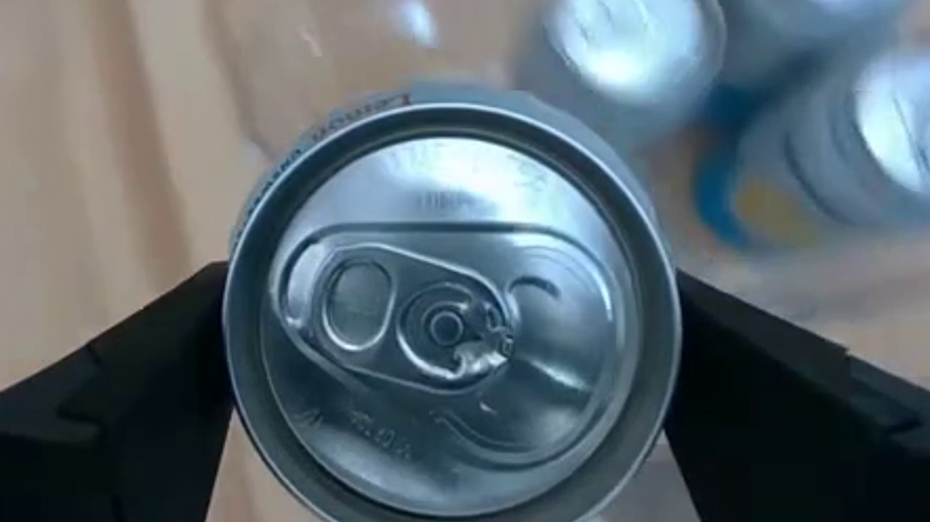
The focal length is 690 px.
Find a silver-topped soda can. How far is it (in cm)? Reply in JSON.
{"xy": [451, 295], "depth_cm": 8.0}
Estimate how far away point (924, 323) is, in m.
0.315
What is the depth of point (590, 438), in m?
0.081
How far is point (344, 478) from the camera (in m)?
0.082
